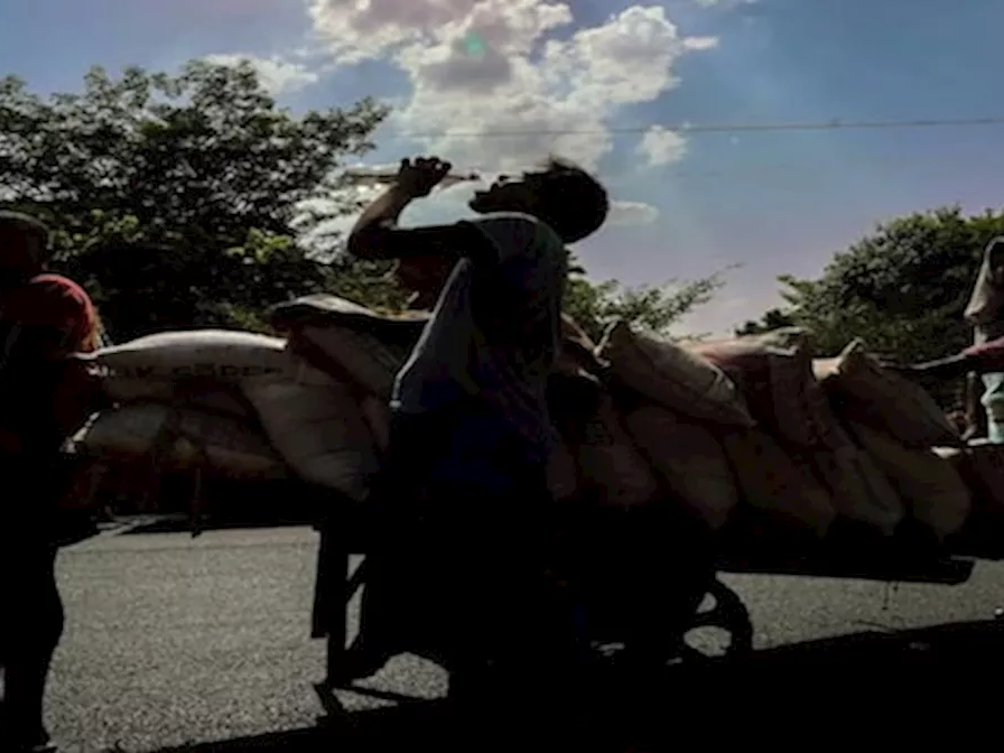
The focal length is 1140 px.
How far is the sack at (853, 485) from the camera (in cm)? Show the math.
Edges: (830, 451), (891, 534)
True span ≈ 33.5 cm
Apparent span = √((891 - 830)² + (534 - 451)²) = 103 px
Depth = focal length × true span / apparent span = 1140 × 33.5 / 103 = 370.8 cm
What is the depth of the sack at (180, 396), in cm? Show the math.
Edges: (103, 384), (248, 403)
True span ≈ 36.9 cm
Apparent span = √((248 - 103)² + (403 - 384)²) = 146 px
Depth = focal length × true span / apparent span = 1140 × 36.9 / 146 = 288.1 cm
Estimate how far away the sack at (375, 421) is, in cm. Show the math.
Edges: (365, 396), (387, 446)
True span ≈ 14.0 cm
Apparent span = √((387 - 365)² + (446 - 396)²) = 55 px
Depth = focal length × true span / apparent span = 1140 × 14.0 / 55 = 290.2 cm
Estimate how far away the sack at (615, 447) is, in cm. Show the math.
Edges: (599, 404), (653, 498)
True span ≈ 31.0 cm
Apparent span = √((653 - 599)² + (498 - 404)²) = 108 px
Depth = focal length × true span / apparent span = 1140 × 31.0 / 108 = 327.2 cm
